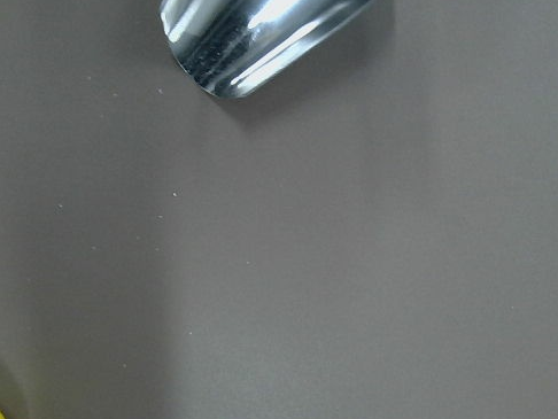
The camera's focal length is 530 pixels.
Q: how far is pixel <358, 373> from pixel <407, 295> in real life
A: ~0.057 m
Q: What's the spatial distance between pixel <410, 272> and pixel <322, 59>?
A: ~0.141 m
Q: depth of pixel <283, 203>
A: ~0.326 m
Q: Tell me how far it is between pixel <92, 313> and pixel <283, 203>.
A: ~0.138 m
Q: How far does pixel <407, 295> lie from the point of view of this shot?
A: ~0.330 m
